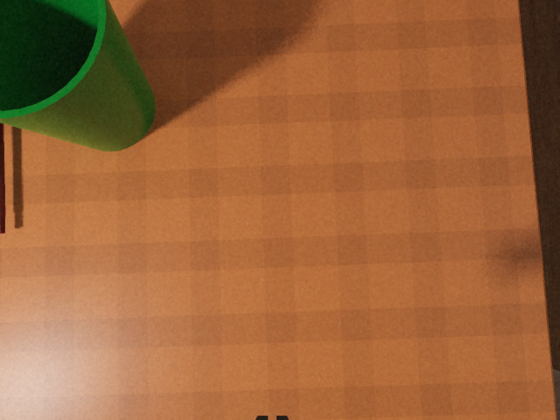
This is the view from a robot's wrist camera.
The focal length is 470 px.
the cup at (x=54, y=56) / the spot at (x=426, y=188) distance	23.6 centimetres.
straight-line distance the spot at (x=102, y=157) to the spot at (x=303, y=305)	15.9 centimetres.
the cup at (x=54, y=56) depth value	27.1 centimetres.
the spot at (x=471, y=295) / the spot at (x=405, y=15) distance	18.4 centimetres.
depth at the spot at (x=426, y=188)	29.3 centimetres.
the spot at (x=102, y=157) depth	29.9 centimetres.
